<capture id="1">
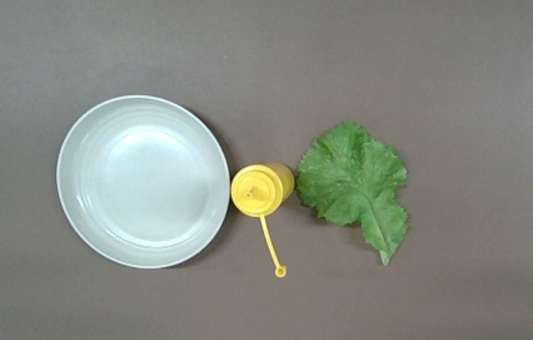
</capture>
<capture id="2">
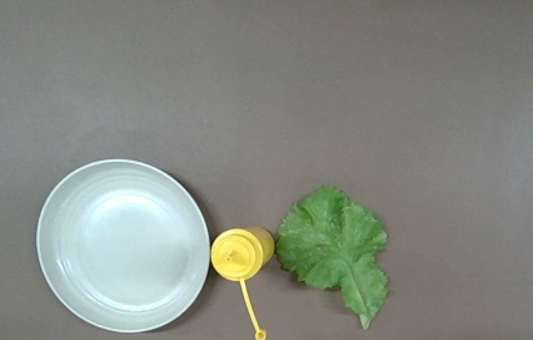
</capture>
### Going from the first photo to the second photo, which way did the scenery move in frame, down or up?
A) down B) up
A

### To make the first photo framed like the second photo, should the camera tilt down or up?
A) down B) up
B

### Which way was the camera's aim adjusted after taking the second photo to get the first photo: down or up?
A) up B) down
B

